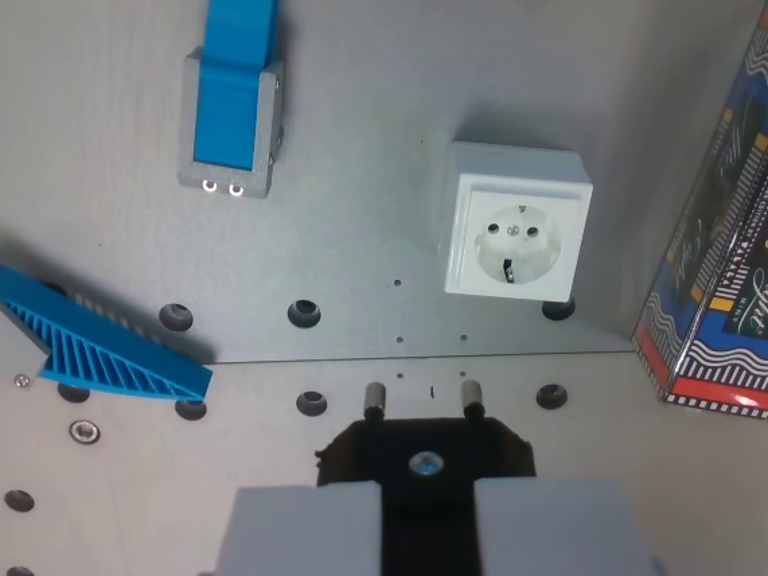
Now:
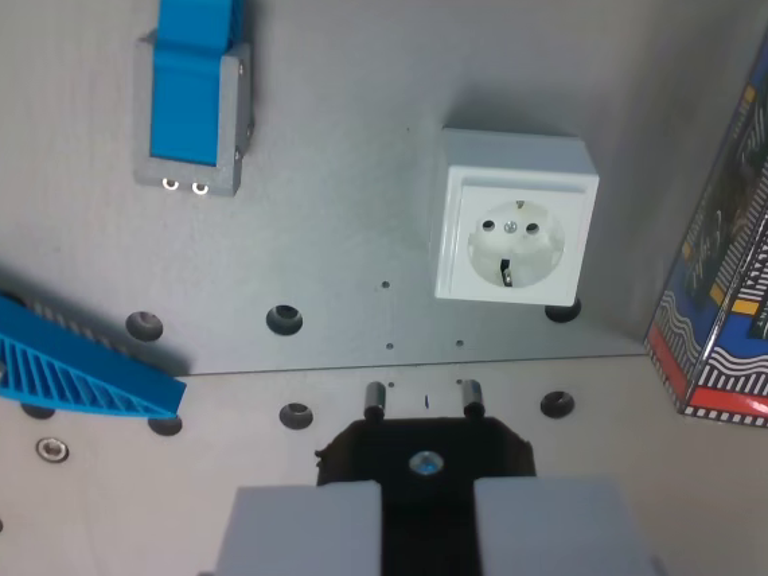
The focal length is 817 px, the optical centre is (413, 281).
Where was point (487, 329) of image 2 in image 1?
[489, 324]
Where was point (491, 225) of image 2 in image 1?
[496, 228]
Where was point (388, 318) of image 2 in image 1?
[398, 313]
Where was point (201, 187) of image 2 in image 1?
[236, 189]
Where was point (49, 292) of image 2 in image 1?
[90, 284]
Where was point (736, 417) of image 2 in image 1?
[713, 405]
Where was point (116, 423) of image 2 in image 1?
[146, 406]
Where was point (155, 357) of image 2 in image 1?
[184, 346]
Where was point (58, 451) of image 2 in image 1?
[90, 433]
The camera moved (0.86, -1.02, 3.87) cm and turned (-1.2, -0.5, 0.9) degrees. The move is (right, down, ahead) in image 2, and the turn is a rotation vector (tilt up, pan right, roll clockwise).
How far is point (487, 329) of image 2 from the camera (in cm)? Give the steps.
Match in image 1: (489, 324)
Lens distortion: small
Without the rotation = (489, 324) rotated by (1.2, 0.5, -0.9) degrees = (497, 306)
Parallax in y = 306 − 329 = -23 px
Pixels from centre = 306 − 281 = 25 px
Depth = (focal length × move down − pixels from centre × move ahead) ÷ parallax = (817 × (-1.02) − 25 × 3.87) ÷ (-23) = (-833.34 − 96.75) ÷ (-23) = -930.09 ÷ (-23) = 40.4 cm
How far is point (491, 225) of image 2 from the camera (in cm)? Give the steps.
Match in image 1: (496, 228)
Lens distortion: small
Without the rotation = (496, 228) rotated by (1.2, 0.5, -0.9) degrees = (502, 209)
Parallax in y = 209 − 225 = -16 px
Pixels from centre = 209 − 281 = -72 px
Depth = (focal length × move down − pixels from centre × move ahead) ÷ parallax = (817 × (-1.02) − (-72) × 3.87) ÷ (-16) = (-833.34 − (-278.64)) ÷ (-16) = -554.7 ÷ (-16) = 34.7 cm
